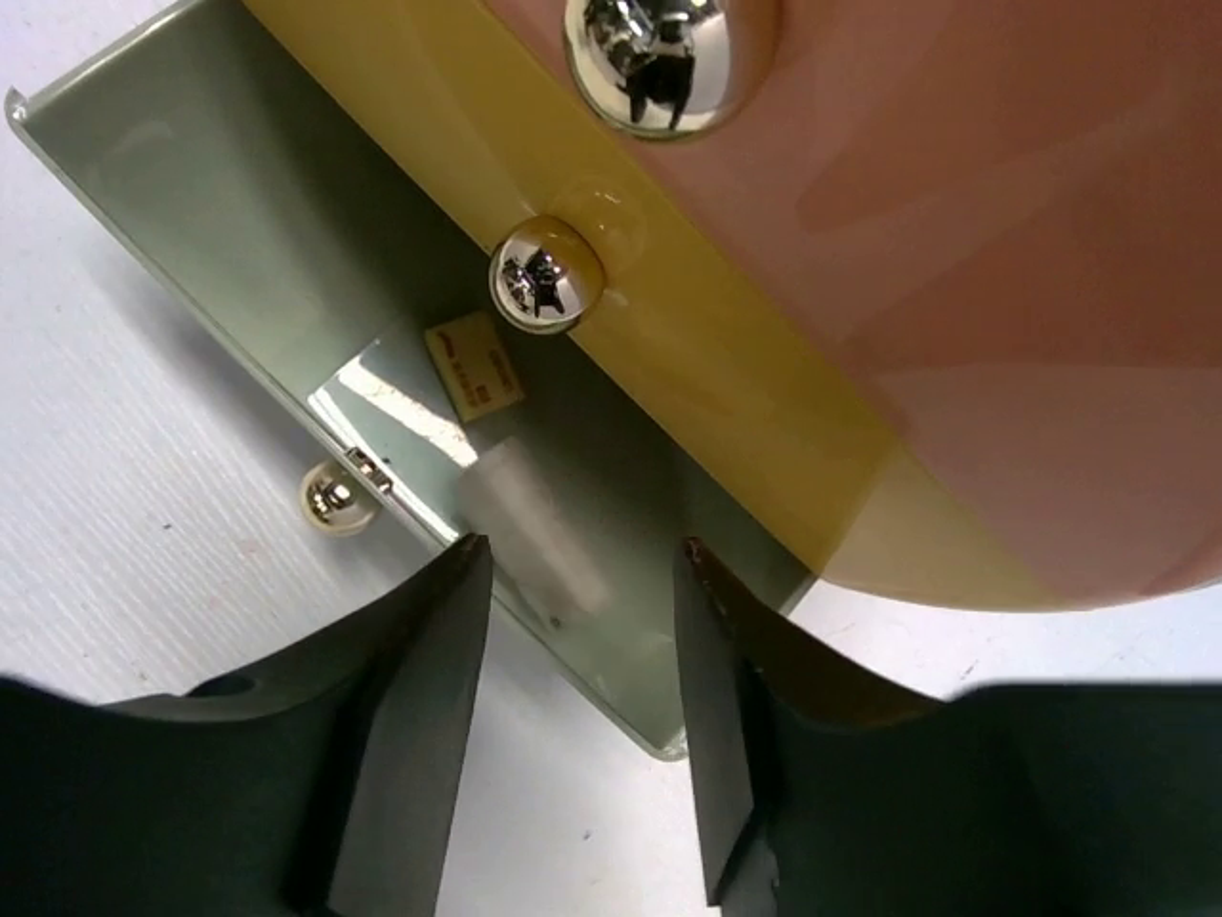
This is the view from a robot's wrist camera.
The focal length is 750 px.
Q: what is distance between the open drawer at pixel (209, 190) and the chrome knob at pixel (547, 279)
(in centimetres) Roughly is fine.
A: Roughly 12 cm.
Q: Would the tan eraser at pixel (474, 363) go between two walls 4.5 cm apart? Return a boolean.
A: True
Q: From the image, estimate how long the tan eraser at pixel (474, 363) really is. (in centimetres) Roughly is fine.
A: 3 cm.
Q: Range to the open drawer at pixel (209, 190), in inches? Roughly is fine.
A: Around 8 in.
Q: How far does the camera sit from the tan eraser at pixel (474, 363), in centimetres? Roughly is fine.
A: Around 24 cm.
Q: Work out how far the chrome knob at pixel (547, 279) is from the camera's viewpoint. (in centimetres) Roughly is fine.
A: Looks like 14 cm.
